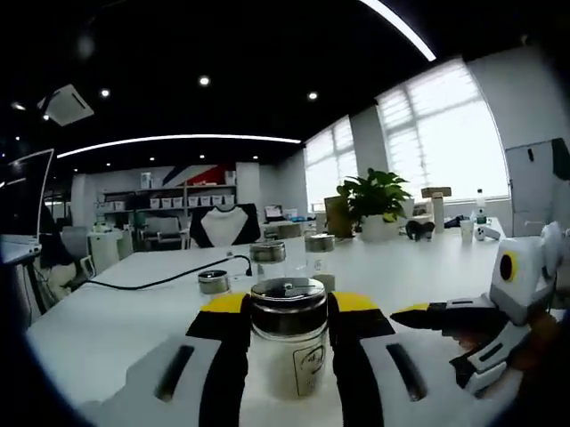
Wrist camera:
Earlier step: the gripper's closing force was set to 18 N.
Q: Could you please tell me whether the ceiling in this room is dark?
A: Yes, it is dark.
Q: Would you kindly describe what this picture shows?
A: A gripper with yellow-tipped fingers is around a clear jar with a shiny metallic lid at a white table, with more jars, a leafy potted plant and bright windows in the background.
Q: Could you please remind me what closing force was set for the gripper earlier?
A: 18 N
Q: If I'm looking through this camera, how far away is the potted plant at pixel (374, 203)?
A: About 2.8 ft.
Q: So how far away from us is point (316, 187) in this picture?
A: I'd say 13.6 ft.
Q: Find the depth of point (296, 174).
A: Maybe 16.1 ft.
Q: Quick one: depth of point (245, 162)?
A: Its depth is about 17.5 ft.
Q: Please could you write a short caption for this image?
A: Robot gripper at a lidded jar in an office
